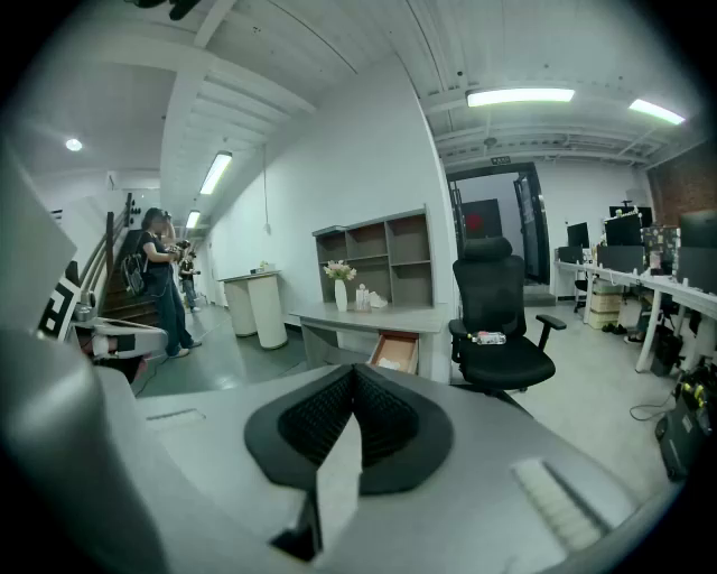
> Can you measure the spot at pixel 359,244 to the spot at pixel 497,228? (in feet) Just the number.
11.0
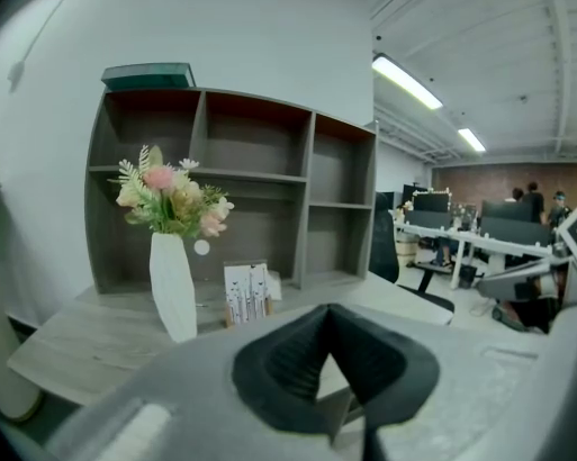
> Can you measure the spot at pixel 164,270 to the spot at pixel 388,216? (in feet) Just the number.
4.1
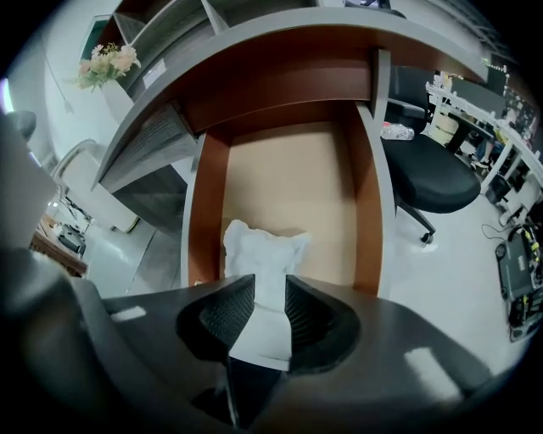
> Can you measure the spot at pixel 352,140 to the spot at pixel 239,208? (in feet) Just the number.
0.5
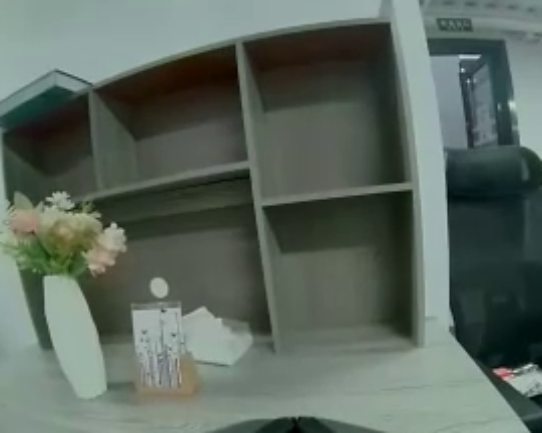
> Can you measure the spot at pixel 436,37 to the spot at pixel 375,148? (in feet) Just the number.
9.9
